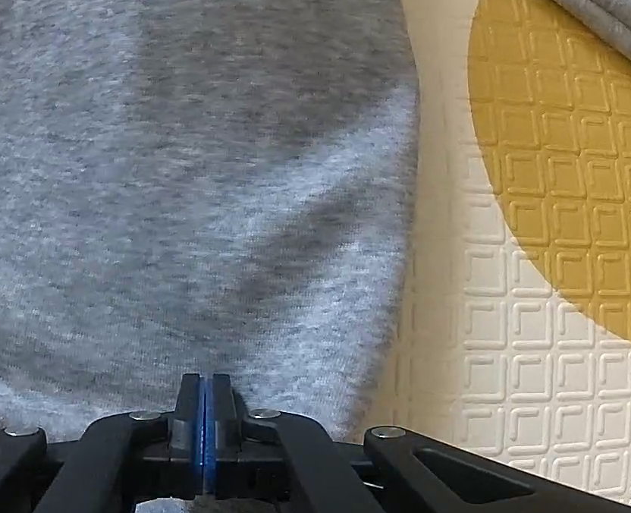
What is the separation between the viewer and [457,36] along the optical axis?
21.3cm

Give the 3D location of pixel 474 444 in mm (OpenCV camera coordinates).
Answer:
(57, 64, 186)

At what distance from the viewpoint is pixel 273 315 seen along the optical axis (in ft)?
0.555

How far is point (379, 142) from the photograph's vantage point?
178mm

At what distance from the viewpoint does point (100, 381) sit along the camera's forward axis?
152mm

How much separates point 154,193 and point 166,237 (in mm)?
15

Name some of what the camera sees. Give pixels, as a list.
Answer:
- soft grey fleece sweatshirt (36, 94)

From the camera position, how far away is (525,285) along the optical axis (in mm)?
197

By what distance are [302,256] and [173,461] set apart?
0.091 m

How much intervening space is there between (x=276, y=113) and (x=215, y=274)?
2.15 inches

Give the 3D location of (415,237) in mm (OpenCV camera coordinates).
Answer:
(35, -7, 198)

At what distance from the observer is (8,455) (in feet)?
0.234

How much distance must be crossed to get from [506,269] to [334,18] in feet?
0.345

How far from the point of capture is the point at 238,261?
16.9 cm

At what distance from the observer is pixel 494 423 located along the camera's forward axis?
188 millimetres
